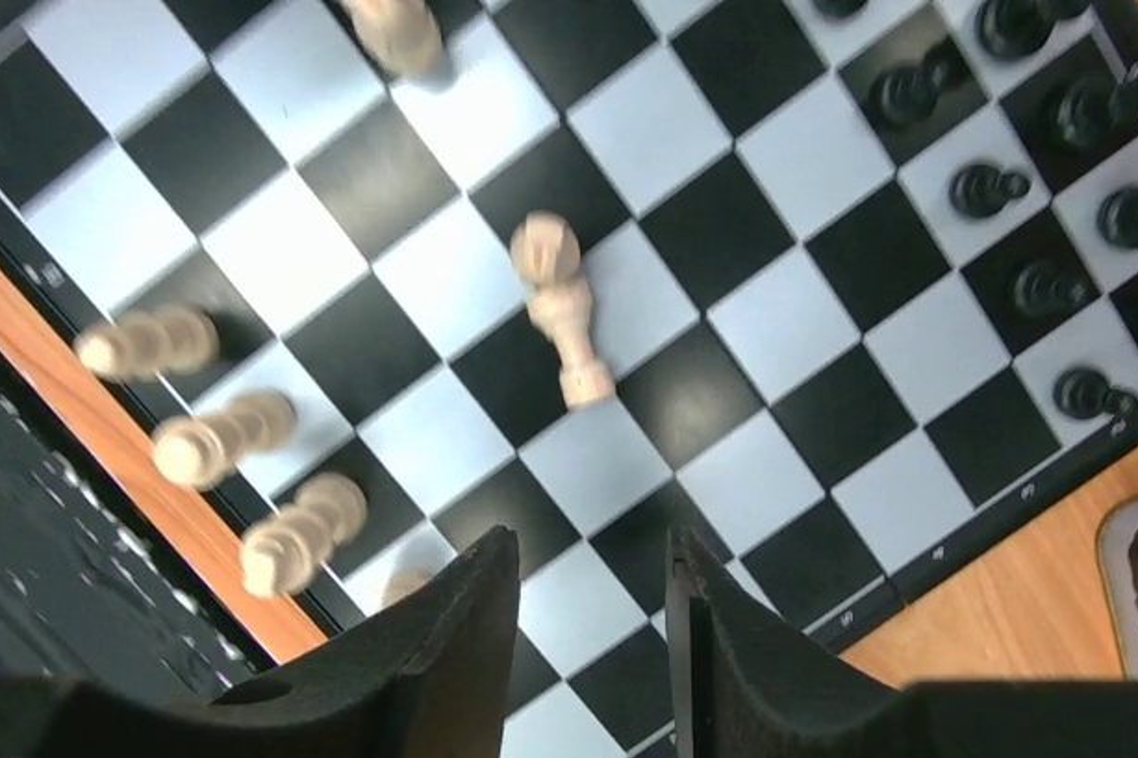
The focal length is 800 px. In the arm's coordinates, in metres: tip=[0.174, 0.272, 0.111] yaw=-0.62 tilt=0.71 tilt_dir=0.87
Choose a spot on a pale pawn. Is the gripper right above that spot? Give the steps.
Pale pawn: at (288, 545)
Where the gripper would land: (584, 467)
Gap right in the image ≈ -0.066 m
Gap up in the image ≈ -0.008 m
Image right, in the arm's axes = (cos(yaw), sin(yaw)) = (cos(-0.62), sin(-0.62)) = (0.814, -0.581)
Image up, in the arm's axes = (-sin(yaw), cos(yaw)) = (0.581, 0.814)
Move = gap right · image right + gap up · image up = -0.066 · (0.814, -0.581) + (-0.008) · (0.581, 0.814) = (-0.058, 0.032) m
Target = tip + move = (0.174, 0.272) + (-0.058, 0.032) = (0.116, 0.304) m
Distance to move = √((-0.058)² + 0.032²) = 0.066 m
Lined up (within 0.02 m)? 0.066 ≥ 0.02, so no
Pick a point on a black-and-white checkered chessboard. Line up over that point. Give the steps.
Black-and-white checkered chessboard: at (180, 156)
Where the gripper would land: (584, 467)
Gap right in the image ≈ -0.102 m
Gap up in the image ≈ 0.083 m
Image right, in the arm's axes = (cos(yaw), sin(yaw)) = (cos(-0.62), sin(-0.62)) = (0.814, -0.581)
Image up, in the arm's axes = (-sin(yaw), cos(yaw)) = (0.581, 0.814)
Move = gap right · image right + gap up · image up = -0.102 · (0.814, -0.581) + 0.083 · (0.581, 0.814) = (-0.035, 0.127) m
Target = tip + move = (0.174, 0.272) + (-0.035, 0.127) = (0.139, 0.399) m
Distance to move = √((-0.035)² + 0.127²) = 0.132 m
Lined up already (within 0.02 m)? 0.132 ≥ 0.02, so no
